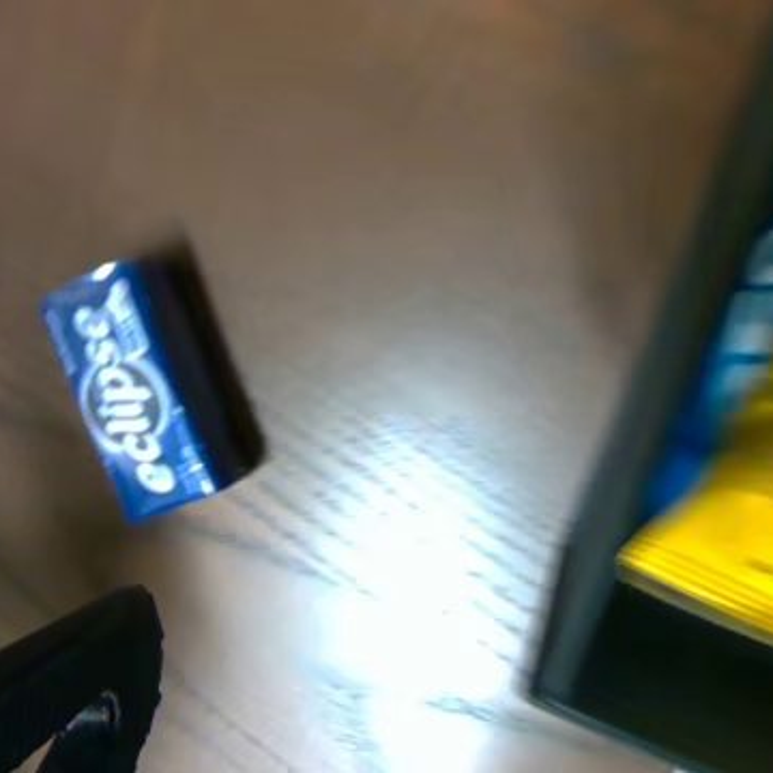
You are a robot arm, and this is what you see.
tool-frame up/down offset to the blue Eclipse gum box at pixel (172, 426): down: 29 millimeters
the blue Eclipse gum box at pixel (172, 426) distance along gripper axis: 114 millimeters
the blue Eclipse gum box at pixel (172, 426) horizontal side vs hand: left
